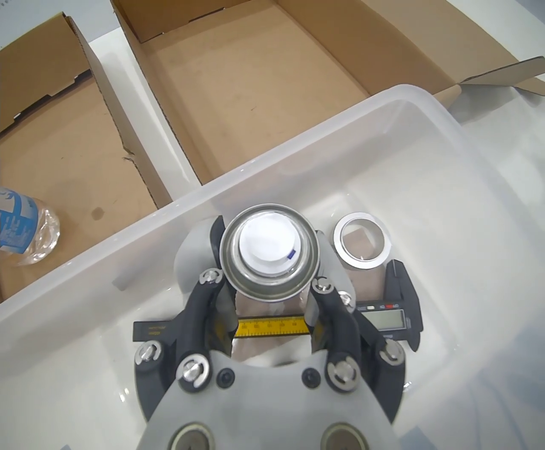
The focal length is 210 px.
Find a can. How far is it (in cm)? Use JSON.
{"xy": [269, 249], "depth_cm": 9.2}
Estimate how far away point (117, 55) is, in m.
0.261
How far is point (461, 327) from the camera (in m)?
0.166
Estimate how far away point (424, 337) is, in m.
0.166
